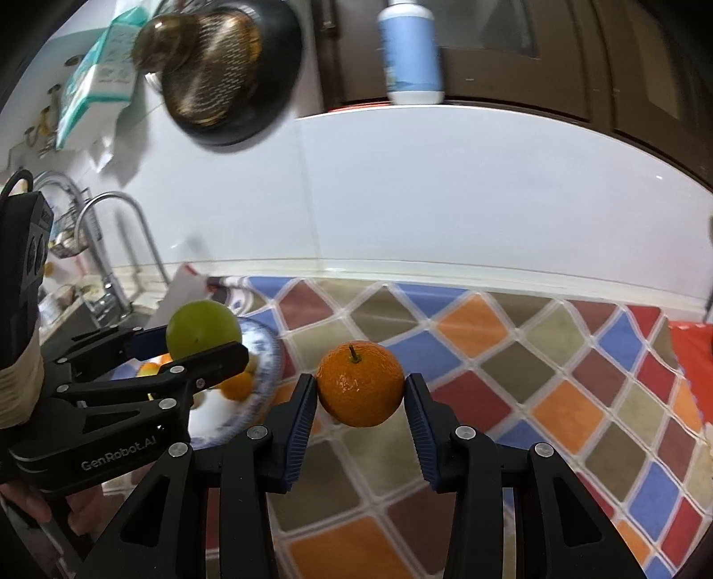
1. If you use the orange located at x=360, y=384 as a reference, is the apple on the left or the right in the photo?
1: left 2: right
1
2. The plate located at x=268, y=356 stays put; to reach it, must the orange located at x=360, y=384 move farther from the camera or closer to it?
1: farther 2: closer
1
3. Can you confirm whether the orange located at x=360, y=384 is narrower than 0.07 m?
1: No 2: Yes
2
